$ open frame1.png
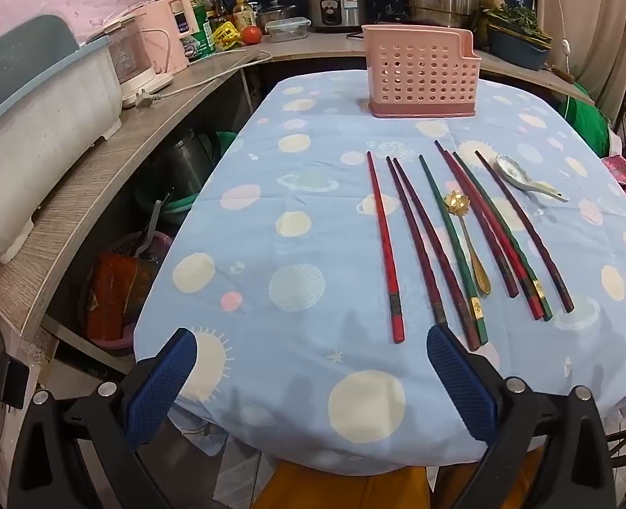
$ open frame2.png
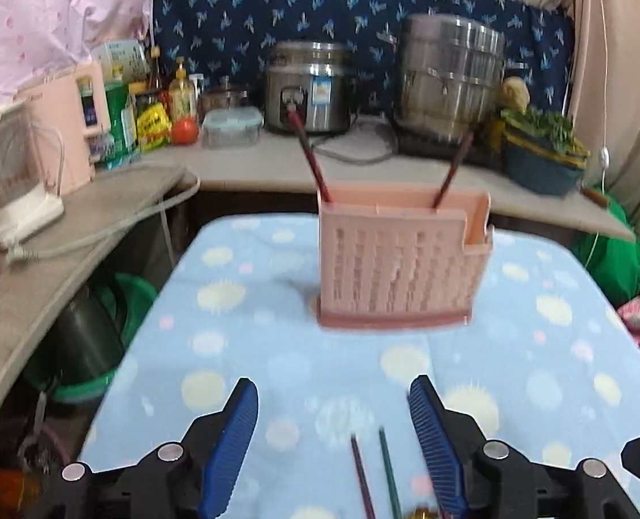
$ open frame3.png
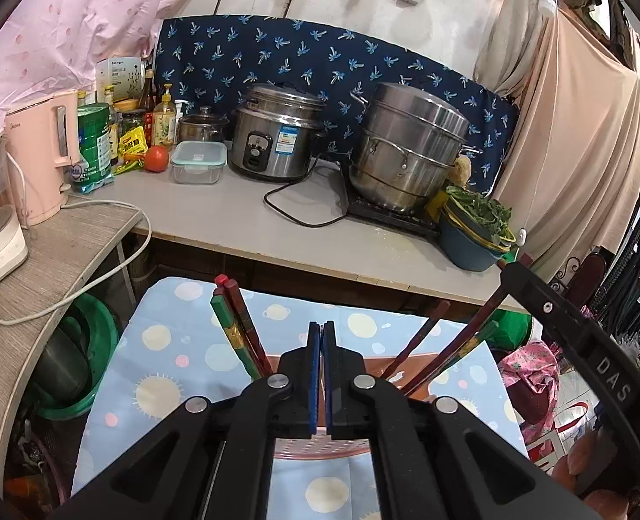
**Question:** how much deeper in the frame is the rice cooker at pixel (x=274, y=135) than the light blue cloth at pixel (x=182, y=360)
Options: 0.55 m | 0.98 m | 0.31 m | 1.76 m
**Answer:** 0.31 m

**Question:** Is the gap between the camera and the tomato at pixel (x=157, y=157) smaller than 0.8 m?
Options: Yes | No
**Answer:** Yes

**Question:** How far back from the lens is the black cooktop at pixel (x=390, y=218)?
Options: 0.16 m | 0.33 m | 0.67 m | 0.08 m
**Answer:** 0.67 m

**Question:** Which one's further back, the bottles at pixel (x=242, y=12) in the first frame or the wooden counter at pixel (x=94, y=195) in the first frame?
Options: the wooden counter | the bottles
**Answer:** the bottles

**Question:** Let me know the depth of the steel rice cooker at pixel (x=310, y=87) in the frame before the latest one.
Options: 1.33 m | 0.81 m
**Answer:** 0.81 m

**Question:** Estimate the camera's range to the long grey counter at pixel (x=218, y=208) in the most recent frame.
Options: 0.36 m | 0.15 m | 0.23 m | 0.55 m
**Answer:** 0.55 m

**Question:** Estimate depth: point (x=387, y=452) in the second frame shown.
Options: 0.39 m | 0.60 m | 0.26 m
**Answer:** 0.26 m

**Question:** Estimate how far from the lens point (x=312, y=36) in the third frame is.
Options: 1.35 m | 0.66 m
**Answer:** 0.66 m

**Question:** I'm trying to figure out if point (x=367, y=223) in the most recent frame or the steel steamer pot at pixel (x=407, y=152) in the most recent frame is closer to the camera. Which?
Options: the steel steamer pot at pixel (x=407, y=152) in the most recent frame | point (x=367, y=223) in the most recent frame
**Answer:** the steel steamer pot at pixel (x=407, y=152) in the most recent frame

